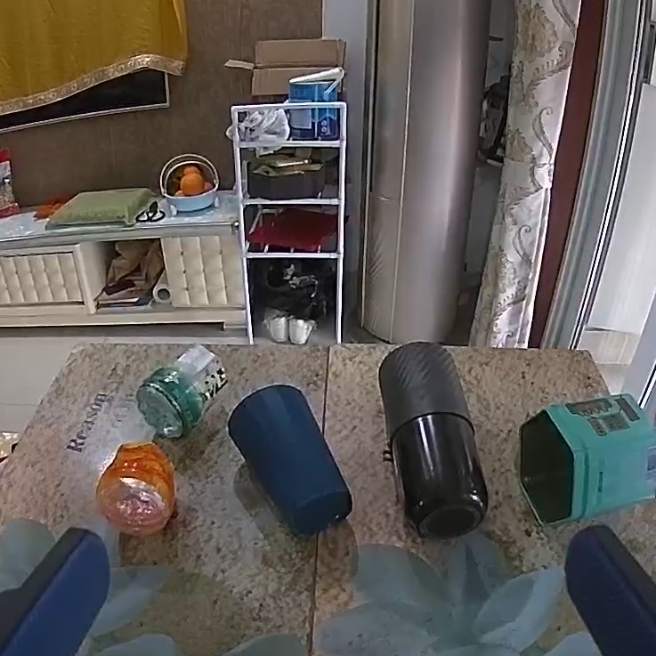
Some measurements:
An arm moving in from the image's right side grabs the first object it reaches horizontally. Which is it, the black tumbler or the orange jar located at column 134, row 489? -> the black tumbler
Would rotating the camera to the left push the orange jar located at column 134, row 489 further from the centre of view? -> no
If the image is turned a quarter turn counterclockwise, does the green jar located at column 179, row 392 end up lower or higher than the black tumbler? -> lower
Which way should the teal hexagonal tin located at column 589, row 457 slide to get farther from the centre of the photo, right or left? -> right
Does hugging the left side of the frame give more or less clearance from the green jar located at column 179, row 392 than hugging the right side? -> less
